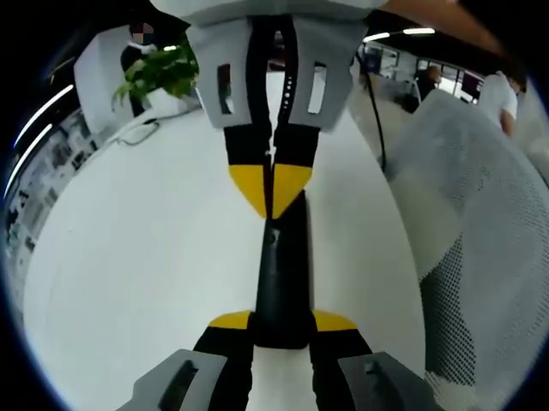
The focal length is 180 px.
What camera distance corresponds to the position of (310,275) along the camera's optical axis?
0.463 ft

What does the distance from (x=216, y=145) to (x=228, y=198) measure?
0.143 meters

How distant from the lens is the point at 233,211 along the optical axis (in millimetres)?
184

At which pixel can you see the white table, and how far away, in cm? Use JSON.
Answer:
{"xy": [137, 257], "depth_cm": 15.1}

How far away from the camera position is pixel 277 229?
15.0cm

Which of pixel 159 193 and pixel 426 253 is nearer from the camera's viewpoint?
pixel 159 193

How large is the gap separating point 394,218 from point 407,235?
0.079ft

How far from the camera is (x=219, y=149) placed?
0.888 ft

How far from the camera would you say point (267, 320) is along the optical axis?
0.107 metres

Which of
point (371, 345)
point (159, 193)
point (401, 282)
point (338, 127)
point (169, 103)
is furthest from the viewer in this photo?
point (169, 103)

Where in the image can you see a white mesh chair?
(480,240)

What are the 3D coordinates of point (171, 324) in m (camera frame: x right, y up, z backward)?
(-0.095, -0.087, -0.112)

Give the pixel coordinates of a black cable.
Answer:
(376, 112)

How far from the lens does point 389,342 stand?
0.100 metres

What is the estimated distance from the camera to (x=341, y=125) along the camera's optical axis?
0.320 meters

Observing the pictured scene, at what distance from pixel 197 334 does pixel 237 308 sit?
41 millimetres

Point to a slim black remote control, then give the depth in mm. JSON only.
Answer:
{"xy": [281, 265], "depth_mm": 131}

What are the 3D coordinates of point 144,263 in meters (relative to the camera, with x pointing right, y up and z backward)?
(-0.148, -0.044, -0.147)

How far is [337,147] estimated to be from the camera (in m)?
0.260

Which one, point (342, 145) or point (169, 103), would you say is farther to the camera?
point (169, 103)

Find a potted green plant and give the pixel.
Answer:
[159,73]

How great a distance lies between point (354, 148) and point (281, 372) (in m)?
0.300
